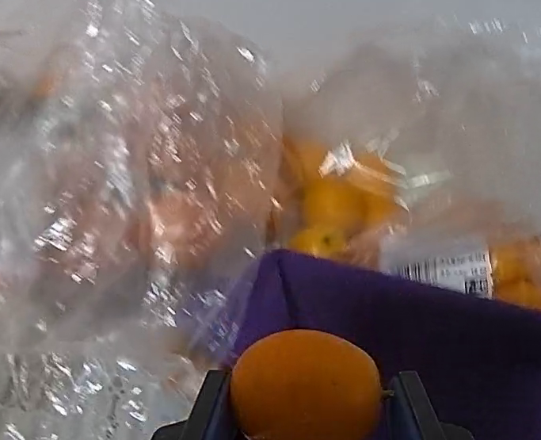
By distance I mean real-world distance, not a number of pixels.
**Distance from the point at (x=161, y=10) to the point at (x=528, y=205)?**
7.9 inches

**Find the distance between the point at (x=66, y=300) and the camera.**
7.0 inches

**Quick one: depth of the point at (x=459, y=379)?**
8.1 inches

**In this picture, how far from the camera is the point at (x=59, y=343)?**
7.2 inches

**Not the pixel distance, the real one: how far is the point at (x=59, y=343) from the point at (x=66, y=300)?**
0.8 inches

**distance camera the point at (x=17, y=34)**
6.7 inches

